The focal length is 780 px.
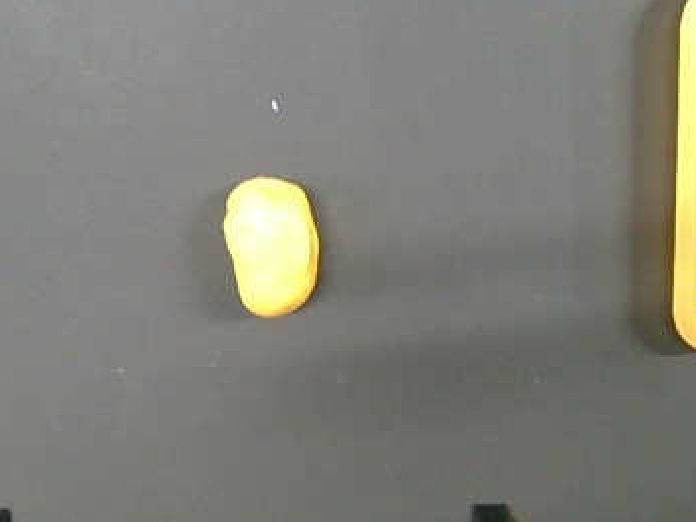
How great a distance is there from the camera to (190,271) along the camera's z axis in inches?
21.70

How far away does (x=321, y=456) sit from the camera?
594mm

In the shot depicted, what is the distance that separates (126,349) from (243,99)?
198 millimetres

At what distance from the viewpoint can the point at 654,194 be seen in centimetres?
58.2

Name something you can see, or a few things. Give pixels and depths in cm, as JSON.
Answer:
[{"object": "potato", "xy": [273, 246], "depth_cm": 50.0}]

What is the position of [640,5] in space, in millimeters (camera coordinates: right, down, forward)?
(201, -177, 552)

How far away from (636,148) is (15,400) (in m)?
0.48

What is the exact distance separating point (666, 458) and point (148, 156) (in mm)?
462

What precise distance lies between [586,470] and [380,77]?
0.34m

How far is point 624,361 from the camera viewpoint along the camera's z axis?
60.9cm

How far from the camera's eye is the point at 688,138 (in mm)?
557

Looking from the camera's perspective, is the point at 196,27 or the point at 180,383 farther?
the point at 180,383

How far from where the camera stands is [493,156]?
1.842ft

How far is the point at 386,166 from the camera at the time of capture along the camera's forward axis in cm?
55.4

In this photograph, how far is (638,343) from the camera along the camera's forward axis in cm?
60.7

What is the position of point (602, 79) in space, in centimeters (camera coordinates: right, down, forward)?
(17.7, -12.7, 55.9)
